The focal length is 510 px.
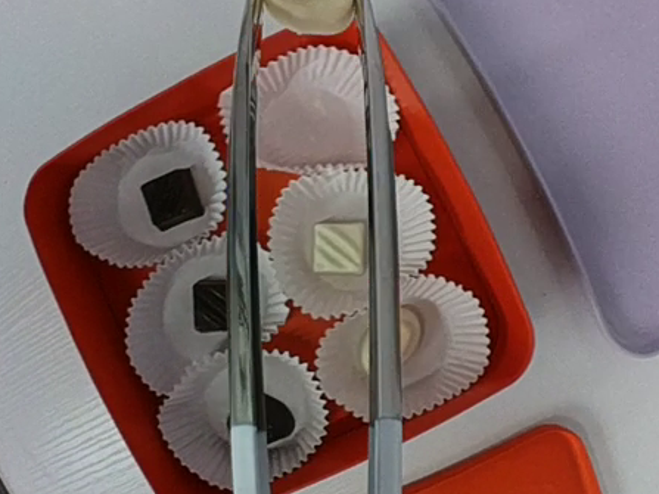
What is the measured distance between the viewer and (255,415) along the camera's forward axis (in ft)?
0.25

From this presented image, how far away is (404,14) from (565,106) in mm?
106

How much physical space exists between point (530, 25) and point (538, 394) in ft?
0.70

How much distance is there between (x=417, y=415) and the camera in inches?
8.90

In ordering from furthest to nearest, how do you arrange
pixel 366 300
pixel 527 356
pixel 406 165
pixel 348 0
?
pixel 406 165 → pixel 366 300 → pixel 527 356 → pixel 348 0

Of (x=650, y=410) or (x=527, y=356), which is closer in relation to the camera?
(x=527, y=356)

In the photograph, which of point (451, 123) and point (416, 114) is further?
point (451, 123)

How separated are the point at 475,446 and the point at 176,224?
0.661 ft

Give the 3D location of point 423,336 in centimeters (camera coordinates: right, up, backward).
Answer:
(4.8, -4.5, -25.2)

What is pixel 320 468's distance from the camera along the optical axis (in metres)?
0.21

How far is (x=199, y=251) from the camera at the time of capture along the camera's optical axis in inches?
9.92

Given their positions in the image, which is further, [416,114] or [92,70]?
[92,70]

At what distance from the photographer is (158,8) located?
0.27 m

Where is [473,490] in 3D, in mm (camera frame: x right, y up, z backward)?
(82, -135, -253)

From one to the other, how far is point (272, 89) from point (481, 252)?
0.436ft

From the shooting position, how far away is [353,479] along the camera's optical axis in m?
0.26

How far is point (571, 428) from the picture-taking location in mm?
256

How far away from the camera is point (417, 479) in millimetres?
255

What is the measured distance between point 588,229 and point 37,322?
32.1cm

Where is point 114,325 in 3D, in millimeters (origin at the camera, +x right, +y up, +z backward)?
(-114, -40, -250)

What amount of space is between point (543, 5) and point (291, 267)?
21.8cm

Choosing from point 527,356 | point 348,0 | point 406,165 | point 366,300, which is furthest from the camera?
point 406,165

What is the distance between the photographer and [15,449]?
25.7 cm
